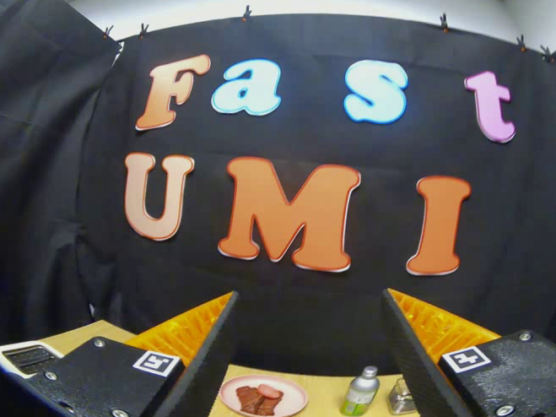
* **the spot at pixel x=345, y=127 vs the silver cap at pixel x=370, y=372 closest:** the silver cap at pixel x=370, y=372
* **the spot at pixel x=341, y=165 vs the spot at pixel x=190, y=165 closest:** the spot at pixel x=341, y=165
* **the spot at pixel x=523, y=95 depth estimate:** 57.9 cm
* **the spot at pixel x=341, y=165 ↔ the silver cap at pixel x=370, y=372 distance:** 56.2 cm
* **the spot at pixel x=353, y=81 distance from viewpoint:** 70.5 cm
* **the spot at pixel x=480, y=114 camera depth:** 61.7 cm
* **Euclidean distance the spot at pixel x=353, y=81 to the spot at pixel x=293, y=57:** 22.4 cm
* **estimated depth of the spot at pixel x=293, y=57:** 75.9 cm
